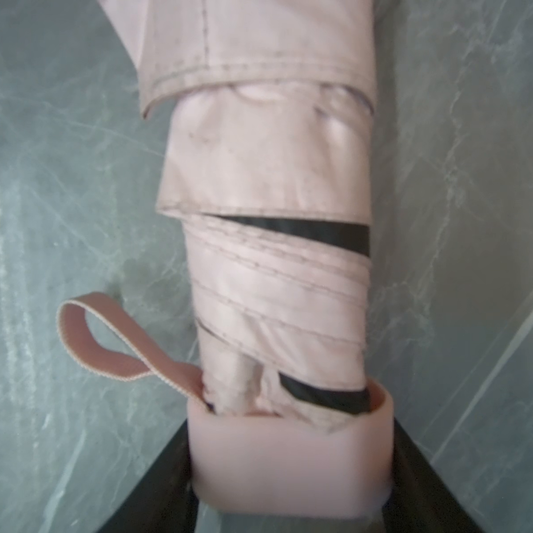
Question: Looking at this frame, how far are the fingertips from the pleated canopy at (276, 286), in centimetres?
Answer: Around 5.9cm.

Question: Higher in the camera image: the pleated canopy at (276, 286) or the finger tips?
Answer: The pleated canopy at (276, 286).

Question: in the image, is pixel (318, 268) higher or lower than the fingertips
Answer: Higher.

